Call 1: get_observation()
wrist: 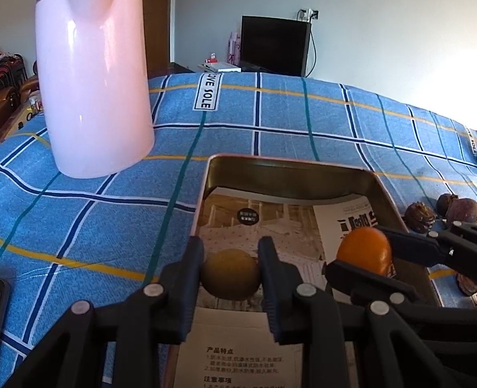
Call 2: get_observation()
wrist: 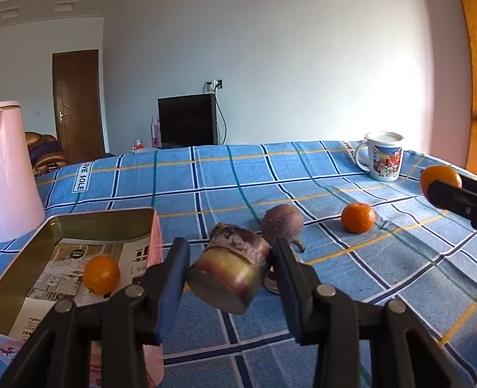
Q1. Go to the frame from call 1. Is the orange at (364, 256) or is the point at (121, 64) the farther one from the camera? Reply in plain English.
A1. Probably the point at (121, 64).

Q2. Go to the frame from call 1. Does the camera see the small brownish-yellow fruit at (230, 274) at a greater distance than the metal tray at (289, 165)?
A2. No.

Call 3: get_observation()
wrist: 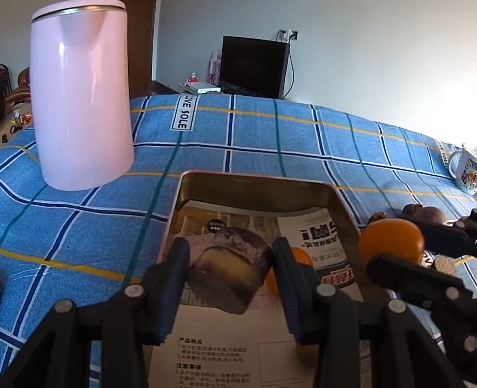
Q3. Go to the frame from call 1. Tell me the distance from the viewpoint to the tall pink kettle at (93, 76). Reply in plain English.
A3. It's 17.9 cm away.

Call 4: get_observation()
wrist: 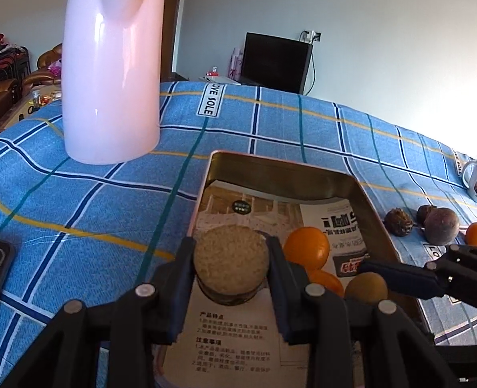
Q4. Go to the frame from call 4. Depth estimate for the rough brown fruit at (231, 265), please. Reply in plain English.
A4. Somewhere near 10.1 cm.

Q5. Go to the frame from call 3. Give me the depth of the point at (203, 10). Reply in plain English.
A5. The point at (203, 10) sits about 223.5 cm away.

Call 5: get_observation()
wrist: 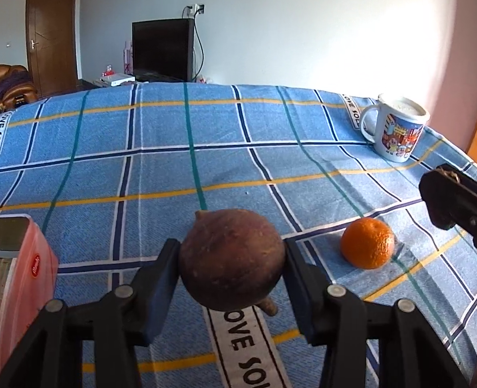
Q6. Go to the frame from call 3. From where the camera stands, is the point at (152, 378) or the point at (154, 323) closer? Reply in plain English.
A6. The point at (154, 323), it seems.

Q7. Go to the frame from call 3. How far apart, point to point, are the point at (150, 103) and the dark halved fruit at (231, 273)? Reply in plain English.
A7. My estimate is 37.8 cm.

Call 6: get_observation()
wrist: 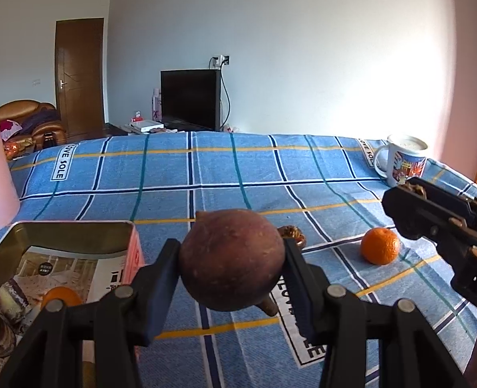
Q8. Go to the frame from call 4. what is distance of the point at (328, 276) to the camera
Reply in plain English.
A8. Looks like 14.6 cm.

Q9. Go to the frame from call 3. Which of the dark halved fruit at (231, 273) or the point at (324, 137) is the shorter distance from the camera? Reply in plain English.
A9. The dark halved fruit at (231, 273), by the look of it.

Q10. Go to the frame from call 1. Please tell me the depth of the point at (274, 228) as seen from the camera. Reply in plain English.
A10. Roughly 20.1 cm from the viewpoint.

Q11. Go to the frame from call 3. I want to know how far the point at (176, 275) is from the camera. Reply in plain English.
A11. 8.9 cm from the camera.

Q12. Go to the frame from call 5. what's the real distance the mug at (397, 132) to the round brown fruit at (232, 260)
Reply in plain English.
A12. That's roughly 36.8 cm.

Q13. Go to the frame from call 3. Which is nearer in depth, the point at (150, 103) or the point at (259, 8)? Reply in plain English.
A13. The point at (150, 103) is the nearer one.

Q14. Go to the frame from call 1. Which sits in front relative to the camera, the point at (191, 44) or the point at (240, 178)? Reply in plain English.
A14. It looks like the point at (240, 178) is nearer.

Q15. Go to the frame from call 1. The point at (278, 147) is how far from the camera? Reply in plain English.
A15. Maybe 30.7 cm.

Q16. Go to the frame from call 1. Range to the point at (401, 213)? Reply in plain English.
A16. Roughly 22.4 cm from the viewpoint.

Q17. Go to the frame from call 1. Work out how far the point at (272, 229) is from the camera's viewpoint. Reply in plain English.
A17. Roughly 20.0 cm from the viewpoint.

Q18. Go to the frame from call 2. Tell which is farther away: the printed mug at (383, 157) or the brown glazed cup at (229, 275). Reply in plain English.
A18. The printed mug.

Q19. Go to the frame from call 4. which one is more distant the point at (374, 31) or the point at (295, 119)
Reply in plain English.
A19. The point at (374, 31) is deeper.

